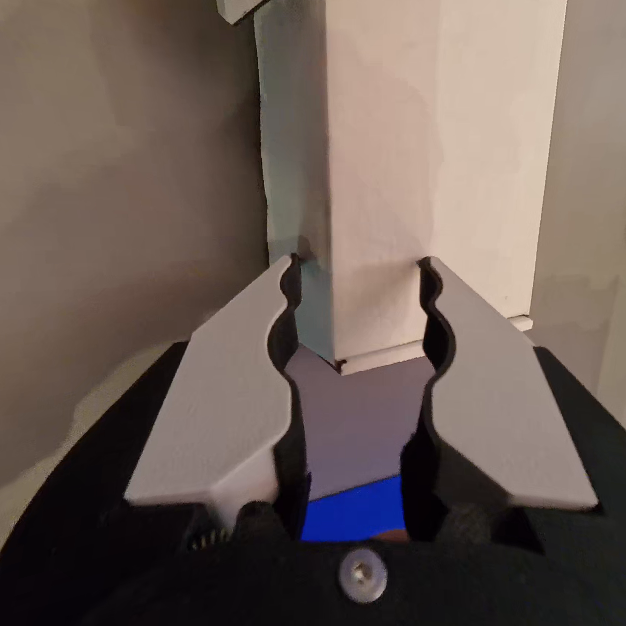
> Taking depth into account, what's the distance between the spot at pixel column 433, row 310 and the spot at pixel column 340, row 457?
(A) 4.1 inches (B) 6.0 inches (C) 2.8 inches (D) 8.8 inches
(B)
> Estimate the true distance between the spot at pixel column 151, row 351 and the spot at pixel column 162, row 381.
(A) 1.4 inches (B) 3.8 inches (C) 2.3 inches (D) 0.8 inches
(B)
> how much behind the spot at pixel column 437, row 242 is the spot at pixel column 340, row 457
(A) 5.5 inches (B) 3.2 inches
(B)
> Along the viewing direction, how far away is the spot at pixel column 346, row 176?
(A) 10.4 inches (B) 5.0 inches
(B)
